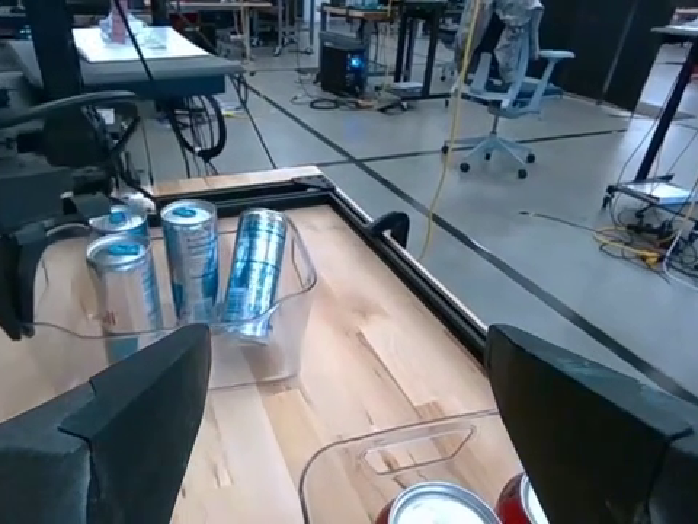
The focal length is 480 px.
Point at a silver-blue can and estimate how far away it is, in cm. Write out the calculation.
Position in the image: (119, 261)
Edges: (98, 300), (158, 287)
Size in the image = sqrt((158 - 98)^2 + (300 - 287)^2) = 61 px
Actual size: about 4.8 cm
Depth = focal length * actual size / size in the image = 480 * 4.8 / 61 = 37.8 cm
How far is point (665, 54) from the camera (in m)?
5.03
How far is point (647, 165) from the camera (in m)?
3.04
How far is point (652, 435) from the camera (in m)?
0.06
